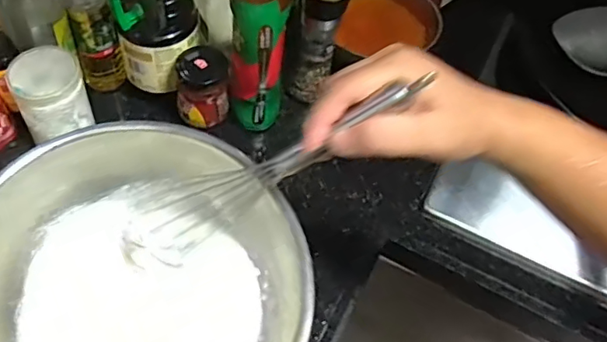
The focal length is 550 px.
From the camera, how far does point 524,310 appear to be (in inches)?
26.11

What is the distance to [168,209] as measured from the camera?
0.500m

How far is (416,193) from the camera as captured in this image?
70.9 cm

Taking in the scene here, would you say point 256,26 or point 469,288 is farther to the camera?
point 469,288

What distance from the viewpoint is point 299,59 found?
2.375 feet

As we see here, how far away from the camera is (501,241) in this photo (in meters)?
0.693

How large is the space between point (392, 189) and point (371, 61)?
0.382m

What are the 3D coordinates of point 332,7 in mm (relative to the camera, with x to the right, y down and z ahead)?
(31, -197, 667)

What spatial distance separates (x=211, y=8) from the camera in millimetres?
666

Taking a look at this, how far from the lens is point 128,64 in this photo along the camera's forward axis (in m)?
0.694

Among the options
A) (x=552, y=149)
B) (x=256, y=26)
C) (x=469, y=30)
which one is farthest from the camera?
(x=469, y=30)

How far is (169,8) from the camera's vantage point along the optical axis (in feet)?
2.097

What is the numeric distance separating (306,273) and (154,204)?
16.4 cm

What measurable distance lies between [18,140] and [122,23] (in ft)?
0.721

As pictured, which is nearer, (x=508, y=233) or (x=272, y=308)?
(x=272, y=308)

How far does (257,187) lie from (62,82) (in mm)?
350

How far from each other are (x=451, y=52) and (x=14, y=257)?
725 mm

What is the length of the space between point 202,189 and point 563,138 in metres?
0.280

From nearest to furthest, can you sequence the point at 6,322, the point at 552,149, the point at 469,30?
the point at 552,149, the point at 6,322, the point at 469,30

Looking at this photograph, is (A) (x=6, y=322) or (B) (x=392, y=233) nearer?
(A) (x=6, y=322)

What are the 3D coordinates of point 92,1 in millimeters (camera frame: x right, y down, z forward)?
(-257, -208, 633)

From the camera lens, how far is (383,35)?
0.840 meters

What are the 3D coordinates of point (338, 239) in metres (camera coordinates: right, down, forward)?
(0.036, 0.079, 0.675)
